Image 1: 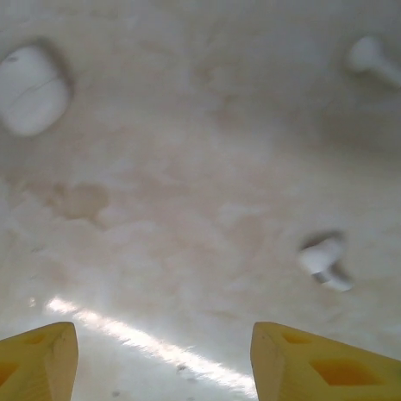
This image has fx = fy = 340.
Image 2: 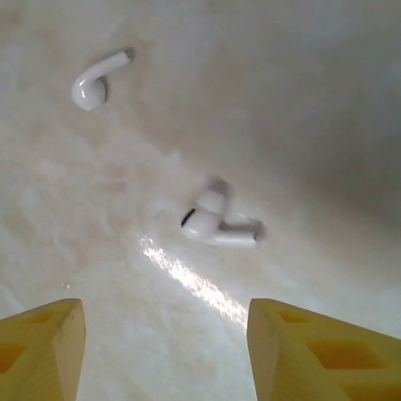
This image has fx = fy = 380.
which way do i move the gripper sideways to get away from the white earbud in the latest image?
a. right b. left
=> a. right
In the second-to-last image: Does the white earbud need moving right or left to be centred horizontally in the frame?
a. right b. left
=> b. left
